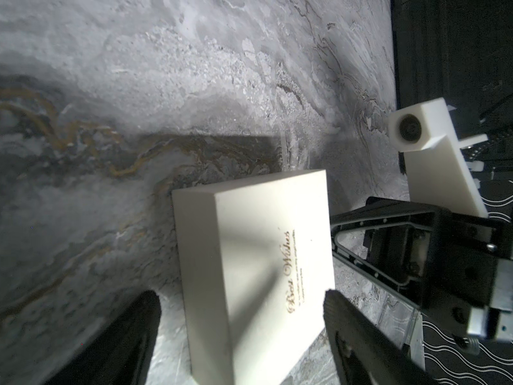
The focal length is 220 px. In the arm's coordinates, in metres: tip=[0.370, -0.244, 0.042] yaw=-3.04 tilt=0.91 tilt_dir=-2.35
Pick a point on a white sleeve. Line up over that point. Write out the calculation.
White sleeve: at (255, 240)
Spot straight below the gripper: (242, 303)
Offset right in the image ≈ 0.002 m
Offset up in the image ≈ 0.026 m
Image right, in the arm's axes = (cos(yaw), sin(yaw)) = (cos(-3.04), sin(-3.04)) = (-0.995, -0.101)
Image up, in the arm's axes = (-sin(yaw), cos(yaw)) = (0.101, -0.995)
Move = offset right * image right + offset up * image up = 0.002 * (-0.995, -0.101) + 0.026 * (0.101, -0.995) = (0.001, -0.026) m
Goal = tip + move = (0.370, -0.244) + (0.001, -0.026) = (0.371, -0.270) m
Distance to move = sqrt(0.001^2 + (-0.026)^2) = 0.026 m
Already lined up (within 0.02 m)? 0.026 >= 0.02, so no
